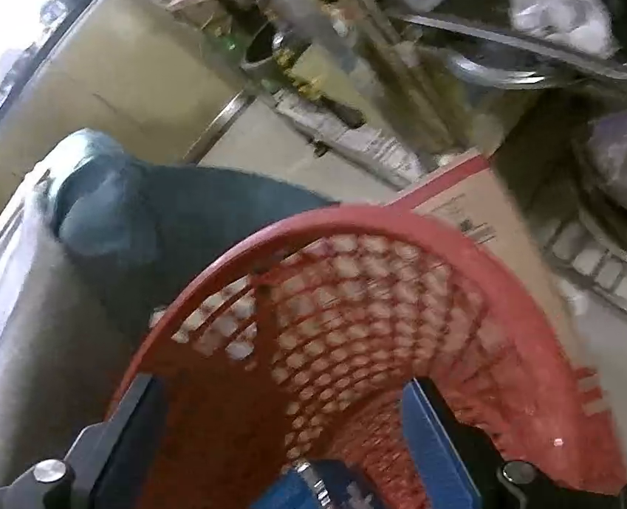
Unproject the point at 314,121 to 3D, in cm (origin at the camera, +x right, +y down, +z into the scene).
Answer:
(0.4, -28.7, 95.2)

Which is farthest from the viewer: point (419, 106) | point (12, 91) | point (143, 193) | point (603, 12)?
point (12, 91)

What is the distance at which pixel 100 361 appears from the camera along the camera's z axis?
0.250 metres

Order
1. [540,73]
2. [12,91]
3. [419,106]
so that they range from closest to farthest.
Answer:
[540,73]
[419,106]
[12,91]

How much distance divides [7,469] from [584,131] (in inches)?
23.70

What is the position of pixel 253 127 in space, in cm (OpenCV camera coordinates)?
(-20.9, -45.1, 156.5)

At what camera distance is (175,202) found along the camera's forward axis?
0.385 meters

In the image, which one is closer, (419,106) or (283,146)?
(419,106)

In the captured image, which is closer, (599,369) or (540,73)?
(540,73)

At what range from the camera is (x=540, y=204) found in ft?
2.212

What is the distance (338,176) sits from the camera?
1.132 metres

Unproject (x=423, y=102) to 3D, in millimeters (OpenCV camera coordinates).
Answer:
(129, -176, 497)

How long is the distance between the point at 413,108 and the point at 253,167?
0.964 metres

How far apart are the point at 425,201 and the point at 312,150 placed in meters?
0.954

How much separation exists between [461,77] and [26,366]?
14.96 inches

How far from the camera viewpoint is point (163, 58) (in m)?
1.462

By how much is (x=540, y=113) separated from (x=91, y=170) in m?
0.609

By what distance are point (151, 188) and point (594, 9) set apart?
0.370 metres

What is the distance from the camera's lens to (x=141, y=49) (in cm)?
141.3

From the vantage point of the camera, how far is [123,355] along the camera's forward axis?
26.2 cm

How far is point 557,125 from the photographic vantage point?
615mm

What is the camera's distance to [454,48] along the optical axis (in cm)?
36.0

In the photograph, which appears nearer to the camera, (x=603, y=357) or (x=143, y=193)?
(x=143, y=193)
